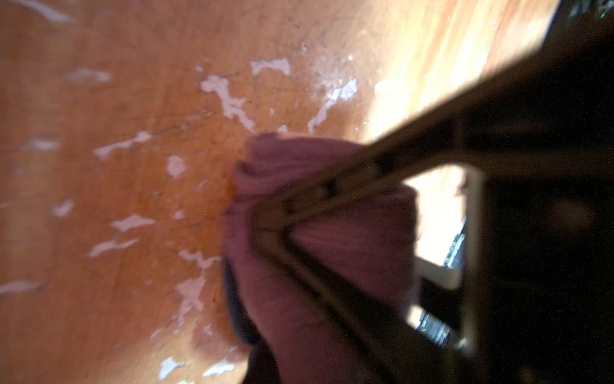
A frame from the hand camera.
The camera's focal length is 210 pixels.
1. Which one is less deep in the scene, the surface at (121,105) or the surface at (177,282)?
the surface at (121,105)
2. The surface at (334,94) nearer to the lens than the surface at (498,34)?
yes
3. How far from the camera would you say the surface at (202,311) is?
9.0 cm
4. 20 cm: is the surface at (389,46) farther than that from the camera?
no
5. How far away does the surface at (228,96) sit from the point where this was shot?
7.4 cm
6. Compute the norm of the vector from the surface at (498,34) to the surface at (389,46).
10.7 cm
